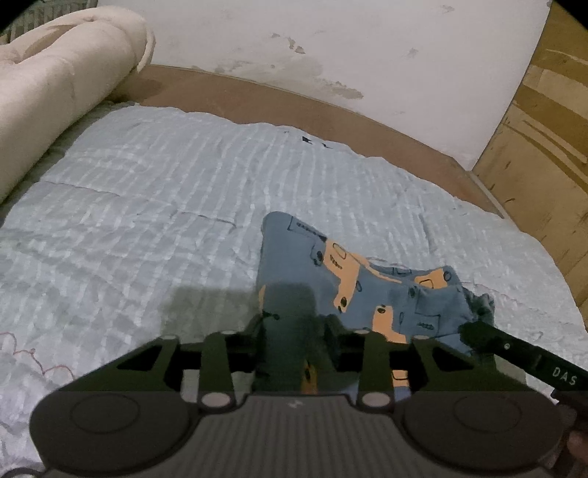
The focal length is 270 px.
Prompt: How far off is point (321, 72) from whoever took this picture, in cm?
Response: 104.2

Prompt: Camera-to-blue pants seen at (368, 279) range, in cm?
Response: 22.8

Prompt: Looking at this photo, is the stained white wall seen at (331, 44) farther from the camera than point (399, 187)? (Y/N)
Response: Y

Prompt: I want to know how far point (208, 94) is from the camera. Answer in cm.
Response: 74.5

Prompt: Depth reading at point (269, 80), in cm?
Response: 108.0

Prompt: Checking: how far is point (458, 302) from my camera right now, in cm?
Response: 20.8

